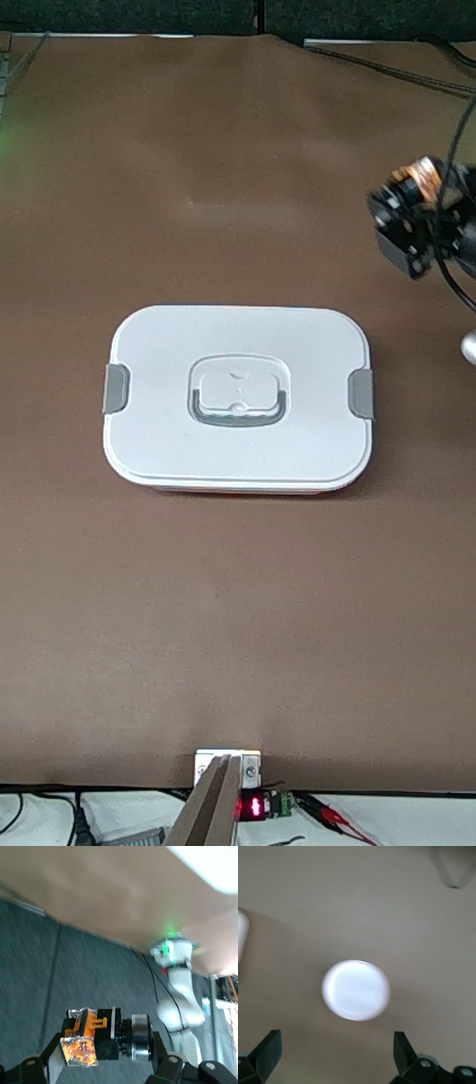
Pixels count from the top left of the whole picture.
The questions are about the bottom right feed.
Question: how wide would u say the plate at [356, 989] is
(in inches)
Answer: The true width of the plate at [356, 989] is 8.4 in.

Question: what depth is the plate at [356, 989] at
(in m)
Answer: Looking through the camera, the plate at [356, 989] is about 0.594 m away.

